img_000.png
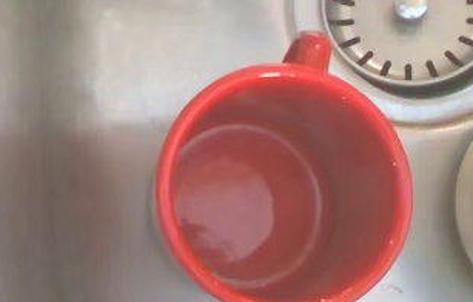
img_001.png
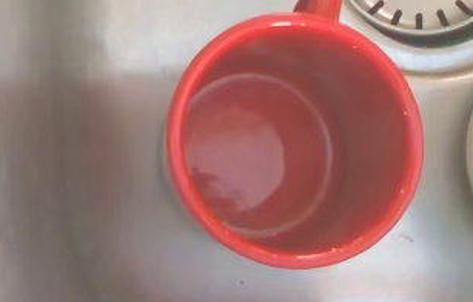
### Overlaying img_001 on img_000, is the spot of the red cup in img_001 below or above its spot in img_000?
above

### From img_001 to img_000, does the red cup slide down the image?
yes

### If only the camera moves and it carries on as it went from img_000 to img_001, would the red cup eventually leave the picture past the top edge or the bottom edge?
the top edge

